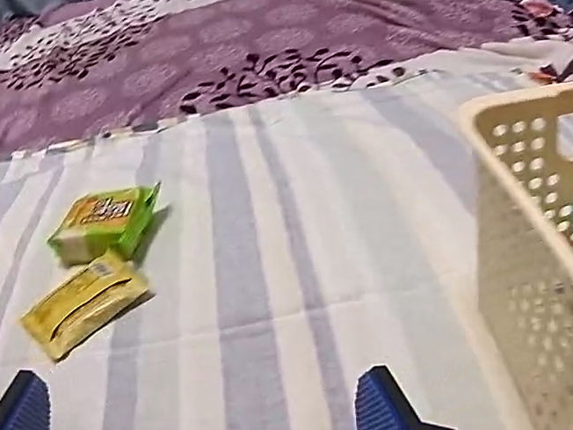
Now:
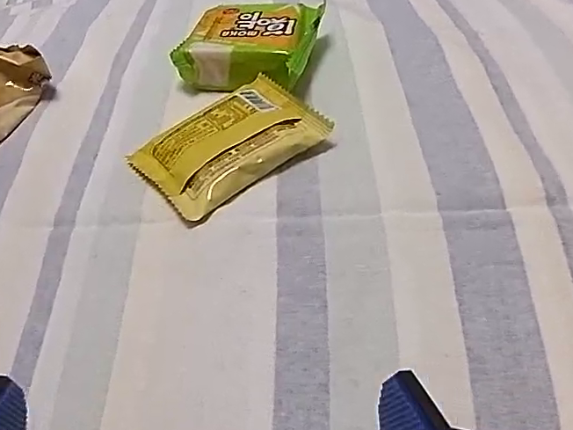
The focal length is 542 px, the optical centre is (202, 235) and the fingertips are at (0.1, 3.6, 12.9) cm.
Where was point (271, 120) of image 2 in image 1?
[108, 283]
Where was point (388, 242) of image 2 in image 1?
[179, 356]
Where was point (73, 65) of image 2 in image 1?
out of view
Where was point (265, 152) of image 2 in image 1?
[103, 306]
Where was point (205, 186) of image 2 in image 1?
[64, 334]
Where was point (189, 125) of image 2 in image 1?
[57, 293]
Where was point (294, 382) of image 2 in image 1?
out of view
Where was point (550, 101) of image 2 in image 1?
[331, 225]
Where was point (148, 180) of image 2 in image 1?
[31, 333]
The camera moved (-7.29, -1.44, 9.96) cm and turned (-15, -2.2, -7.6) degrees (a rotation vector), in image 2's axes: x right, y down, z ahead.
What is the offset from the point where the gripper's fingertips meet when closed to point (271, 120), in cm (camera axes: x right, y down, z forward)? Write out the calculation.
Match in image 1: (108, 283)
Lens distortion: small
Without the rotation = (108, 283) rotated by (15, 2.2, 7.6) degrees = (132, 129)
Parallax in x = 132 - 271 = -139 px
Pixels from centre = 132 - 202 = -70 px
Depth = (focal length * move right - pixels from centre * move ahead) / parallax = (542 * (-7.29) - (-70) * 9.96) / (-139) = (-3951.18 - (-697.2)) / (-139) = -3253.98 / (-139) = 23.4 cm
Right of the camera = (x - centre x) * depth / focal length = (271 - 202) * 23.4 / 542 = 3.0 cm
Down from the camera = (y - centre y) * depth / focal length = (120 - 235) * 23.4 / 542 = -5.0 cm
From the fingertips = (right, down, depth) - fingertips = (3.0, -5.0, 23.4) - (0.1, 3.6, 12.9) = (2.9, -8.6, 10.5) cm
Would closing now pinch that exact spot? no
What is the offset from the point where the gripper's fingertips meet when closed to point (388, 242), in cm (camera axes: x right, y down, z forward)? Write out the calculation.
Match in image 1: (179, 356)
Lens distortion: small
Without the rotation = (179, 356) rotated by (15, 2.2, 7.6) degrees = (194, 210)
Parallax in x = 194 - 388 = -194 px
Pixels from centre = 194 - 202 = -8 px
Depth = (focal length * move right - pixels from centre * move ahead) / parallax = (542 * (-7.29) - (-8) * 9.96) / (-194) = (-3951.18 - (-79.68)) / (-194) = -3871.5 / (-194) = 20.0 cm
Right of the camera ≈ 7.1 cm
Down from the camera ≈ 0.3 cm
From the fingertips = (right, down, depth) - fingertips = (7.1, 0.3, 20.0) - (0.1, 3.6, 12.9) = (7.0, -3.3, 7.1) cm
Would closing now pinch that exact spot? no
